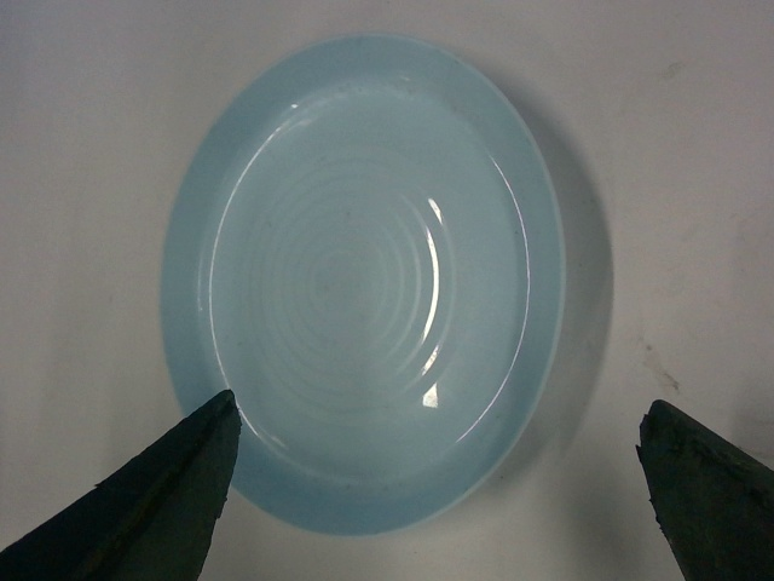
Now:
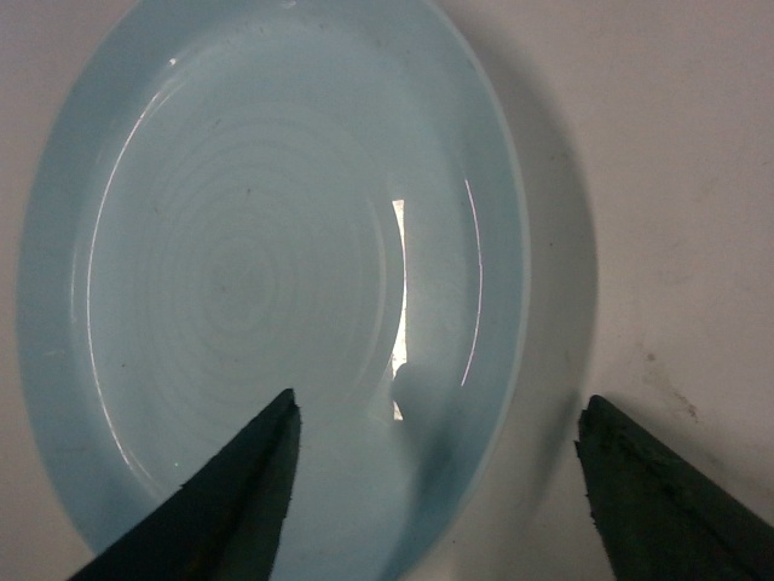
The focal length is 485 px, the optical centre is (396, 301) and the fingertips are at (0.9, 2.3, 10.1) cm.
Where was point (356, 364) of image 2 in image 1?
[430, 349]
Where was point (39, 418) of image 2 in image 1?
[177, 380]
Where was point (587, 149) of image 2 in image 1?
[608, 198]
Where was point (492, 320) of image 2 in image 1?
[536, 318]
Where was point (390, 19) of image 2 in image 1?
[463, 95]
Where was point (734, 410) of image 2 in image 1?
[704, 386]
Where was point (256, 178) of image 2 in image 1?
[354, 204]
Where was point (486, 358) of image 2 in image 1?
[531, 346]
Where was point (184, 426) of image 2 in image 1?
[290, 390]
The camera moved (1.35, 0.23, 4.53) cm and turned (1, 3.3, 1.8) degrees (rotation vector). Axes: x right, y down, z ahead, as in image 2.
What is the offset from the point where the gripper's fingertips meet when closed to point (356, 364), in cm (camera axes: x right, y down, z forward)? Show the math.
Same point in image 1: (430, 349)
Lens distortion: small
With the camera's turn undone = (430, 349) rotated by (-1, -3.3, -1.8) degrees = (404, 357)
Disparity in x = 404 - 356 = 48 px
Pixels from centre = 404 - 396 = 8 px
Depth = (focal length * move right - pixels from centre * move ahead) / disparity = (485 * 1.35 - 8 * 4.53) / 48 = (654.75 - 36.24) / 48 = 618.51 / 48 = 12.9 cm
Right of the camera = (x - centre x) * depth / focal length = (356 - 396) * 12.9 / 485 = -1.1 cm
Down from the camera = (y - centre y) * depth / focal length = (364 - 301) * 12.9 / 485 = 1.7 cm
From the fingertips = (right, down, depth) - fingertips = (-1.1, 1.7, 12.9) - (0.9, 2.3, 10.1) = (-2.0, -0.6, 2.8) cm
Would the fingertips close on that exact spot? no
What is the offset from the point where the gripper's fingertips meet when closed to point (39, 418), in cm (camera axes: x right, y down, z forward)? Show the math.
Same point in image 1: (177, 380)
Lens distortion: small
With the camera's turn undone = (177, 380) rotated by (-1, -3.3, -1.8) degrees = (145, 399)
Disparity in x = 145 - 39 = 106 px
Pixels from centre = 145 - 396 = -251 px
Depth = (focal length * move right - pixels from centre * move ahead) / disparity = (485 * 1.35 - (-251) * 4.53) / 106 = (654.75 - (-1137.03)) / 106 = 1791.78 / 106 = 16.9 cm
Right of the camera = (x - centre x) * depth / focal length = (39 - 396) * 16.9 / 485 = -12.4 cm
Down from the camera = (y - centre y) * depth / focal length = (418 - 301) * 16.9 / 485 = 4.1 cm
From the fingertips = (right, down, depth) - fingertips = (-12.4, 4.1, 16.9) - (0.9, 2.3, 10.1) = (-13.3, 1.8, 6.8) cm
Would the fingertips close on that exact spot? no
